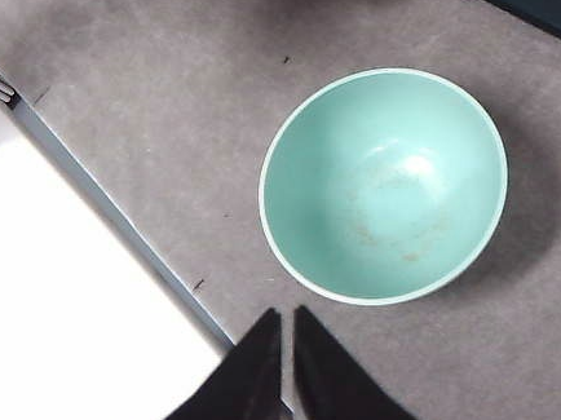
true distance point column 292, row 12 to point column 111, row 353: 0.253 m
proximity winner point column 292, row 12 vs point column 350, row 133: point column 350, row 133
lens-to-point column 206, row 31 distance: 0.418 m
point column 332, row 168 camera depth: 0.334 m
line length point column 206, row 31 to point column 285, row 173: 0.160 m
point column 367, row 129 depth: 0.328 m
